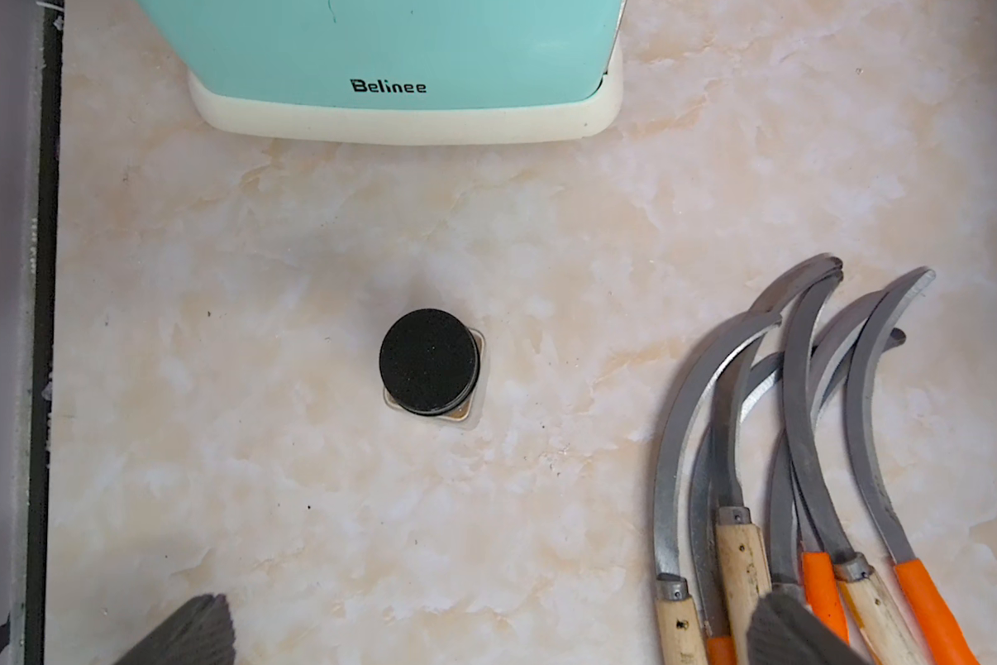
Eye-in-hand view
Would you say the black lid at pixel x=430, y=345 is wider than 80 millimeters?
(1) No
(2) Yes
1
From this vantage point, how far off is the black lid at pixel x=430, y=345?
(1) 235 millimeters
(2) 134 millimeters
1
